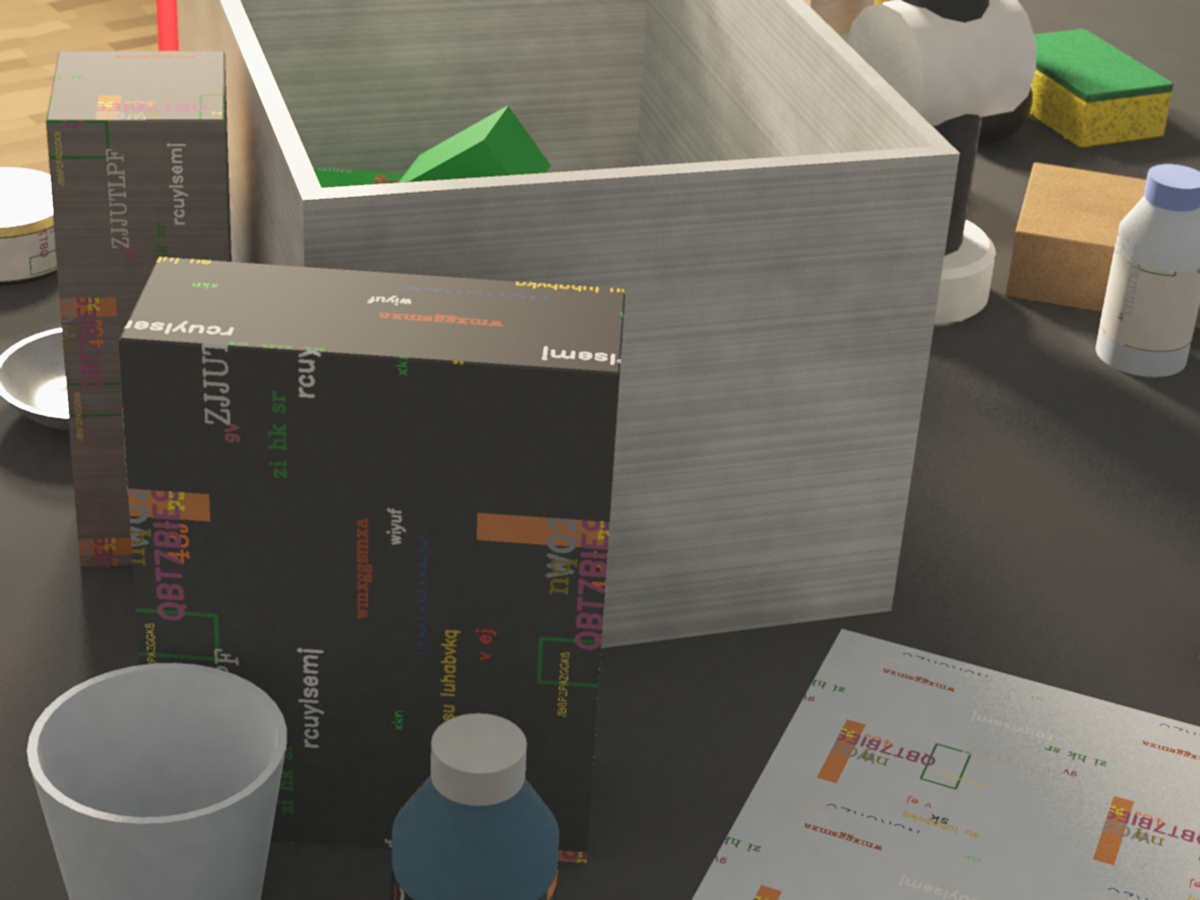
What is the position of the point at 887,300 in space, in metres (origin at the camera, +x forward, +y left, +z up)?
(0.909, -0.117, 0.061)

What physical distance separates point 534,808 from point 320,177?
1.726 ft

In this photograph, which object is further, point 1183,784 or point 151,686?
point 1183,784

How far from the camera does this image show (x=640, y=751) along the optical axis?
0.901m

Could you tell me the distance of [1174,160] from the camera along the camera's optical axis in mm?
1452

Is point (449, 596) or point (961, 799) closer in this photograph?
point (449, 596)

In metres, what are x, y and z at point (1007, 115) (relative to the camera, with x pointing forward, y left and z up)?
(1.426, -0.259, 0.213)

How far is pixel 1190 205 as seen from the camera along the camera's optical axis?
1.157m

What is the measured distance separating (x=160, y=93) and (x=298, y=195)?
12.1 cm

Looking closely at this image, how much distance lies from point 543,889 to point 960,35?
601 mm

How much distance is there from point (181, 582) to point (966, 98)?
565 mm

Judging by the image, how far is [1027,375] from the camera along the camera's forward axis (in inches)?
46.88

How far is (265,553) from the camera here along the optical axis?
2.544ft

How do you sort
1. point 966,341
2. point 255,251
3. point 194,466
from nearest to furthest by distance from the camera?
point 194,466, point 255,251, point 966,341

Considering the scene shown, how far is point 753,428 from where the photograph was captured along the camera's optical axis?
0.923 m

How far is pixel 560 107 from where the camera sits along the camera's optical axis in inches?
48.75

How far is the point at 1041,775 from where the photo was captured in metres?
0.902
